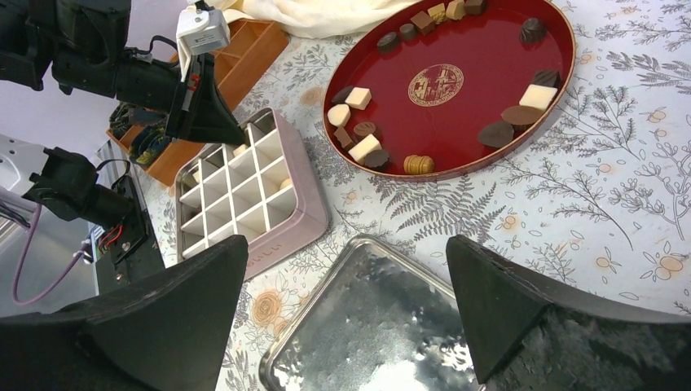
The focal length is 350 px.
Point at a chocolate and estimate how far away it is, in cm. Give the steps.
Pixel: (495, 136)
Opposite edges: (481, 143), (512, 127)
Apparent size = √((512 - 481)² + (143 - 127)²) = 35 px
True size ≈ 3.3 cm
Depth = focal length · true size / apparent size = 350 · 3.3 / 35 = 33.0 cm
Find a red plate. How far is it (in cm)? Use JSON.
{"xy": [473, 49], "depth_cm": 44.6}
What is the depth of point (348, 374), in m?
0.324
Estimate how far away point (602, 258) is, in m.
0.282
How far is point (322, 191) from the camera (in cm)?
44.9
